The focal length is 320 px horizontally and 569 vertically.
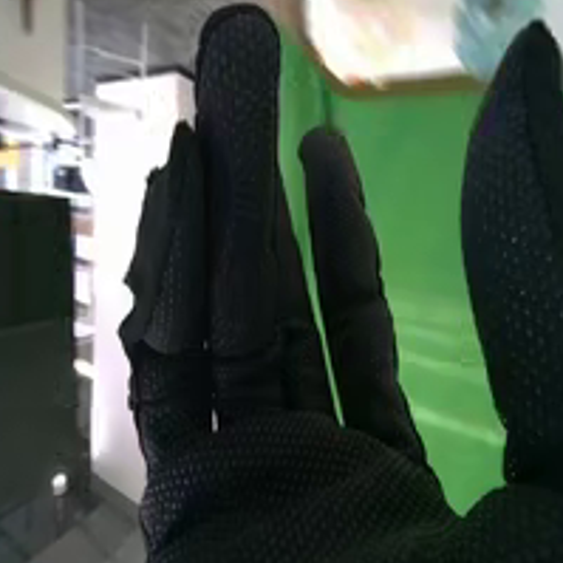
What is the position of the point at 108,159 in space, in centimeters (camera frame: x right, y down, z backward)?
(-170.6, -67.7, -313.8)

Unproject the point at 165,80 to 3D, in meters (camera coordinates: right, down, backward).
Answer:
(-1.063, -1.036, -2.903)

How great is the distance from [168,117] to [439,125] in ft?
8.06

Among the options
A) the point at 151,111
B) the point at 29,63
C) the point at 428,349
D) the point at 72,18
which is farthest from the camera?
the point at 151,111

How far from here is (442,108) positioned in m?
1.10

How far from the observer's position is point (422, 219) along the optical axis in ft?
3.73

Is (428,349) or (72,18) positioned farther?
(72,18)

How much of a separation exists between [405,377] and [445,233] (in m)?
0.32

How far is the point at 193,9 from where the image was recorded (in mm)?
2161

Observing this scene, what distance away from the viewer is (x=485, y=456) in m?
1.09

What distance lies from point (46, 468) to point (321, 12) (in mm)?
806

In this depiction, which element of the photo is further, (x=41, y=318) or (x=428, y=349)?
(x=428, y=349)

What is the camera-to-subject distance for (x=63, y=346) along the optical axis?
2.346ft

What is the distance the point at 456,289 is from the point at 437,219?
15.4cm

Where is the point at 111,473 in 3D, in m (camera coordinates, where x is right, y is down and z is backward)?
(-1.762, 1.124, -3.330)

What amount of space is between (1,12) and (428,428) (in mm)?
2417

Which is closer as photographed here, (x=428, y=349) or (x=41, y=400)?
(x=41, y=400)

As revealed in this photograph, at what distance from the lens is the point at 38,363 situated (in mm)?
675

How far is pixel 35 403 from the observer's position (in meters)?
0.68

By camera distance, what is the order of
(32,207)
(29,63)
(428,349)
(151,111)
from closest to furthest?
(32,207) < (428,349) < (29,63) < (151,111)

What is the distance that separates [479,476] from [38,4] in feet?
8.47

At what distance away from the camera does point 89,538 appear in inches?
118.36

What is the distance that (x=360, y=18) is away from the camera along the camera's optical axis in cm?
17.9
